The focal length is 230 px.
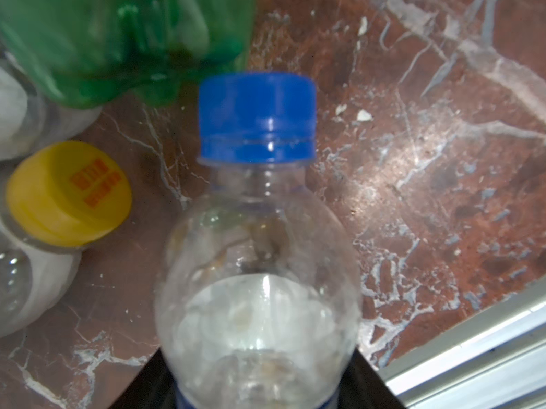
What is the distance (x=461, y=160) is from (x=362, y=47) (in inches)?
2.07

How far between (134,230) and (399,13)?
13.4 centimetres

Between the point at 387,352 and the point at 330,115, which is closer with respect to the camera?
the point at 330,115

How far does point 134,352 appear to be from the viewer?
133 millimetres

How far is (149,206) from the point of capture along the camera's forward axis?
0.346 feet

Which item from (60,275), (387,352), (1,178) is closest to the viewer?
(1,178)

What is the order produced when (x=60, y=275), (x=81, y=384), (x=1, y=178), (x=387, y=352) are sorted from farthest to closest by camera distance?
1. (x=81, y=384)
2. (x=387, y=352)
3. (x=60, y=275)
4. (x=1, y=178)

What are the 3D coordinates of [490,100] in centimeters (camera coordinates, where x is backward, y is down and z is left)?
(-8.4, -3.3, -7.3)

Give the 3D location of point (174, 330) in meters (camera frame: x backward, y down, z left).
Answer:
(-0.060, 0.031, 0.027)

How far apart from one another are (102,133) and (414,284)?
5.94 inches

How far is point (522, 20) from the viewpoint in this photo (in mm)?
77

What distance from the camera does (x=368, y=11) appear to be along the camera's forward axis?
0.259 ft

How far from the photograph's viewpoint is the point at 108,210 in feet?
0.229

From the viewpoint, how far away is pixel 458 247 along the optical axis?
0.099 metres

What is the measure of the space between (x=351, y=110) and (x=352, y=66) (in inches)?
0.55

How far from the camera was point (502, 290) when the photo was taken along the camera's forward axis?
10.3 centimetres

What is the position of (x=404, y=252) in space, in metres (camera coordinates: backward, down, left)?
(-0.102, 0.019, -0.055)

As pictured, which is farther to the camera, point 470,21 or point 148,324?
point 148,324

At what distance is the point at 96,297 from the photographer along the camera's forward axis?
0.124 meters

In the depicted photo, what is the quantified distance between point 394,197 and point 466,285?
48 mm

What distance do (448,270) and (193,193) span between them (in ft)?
0.372

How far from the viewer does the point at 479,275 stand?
4.01 inches
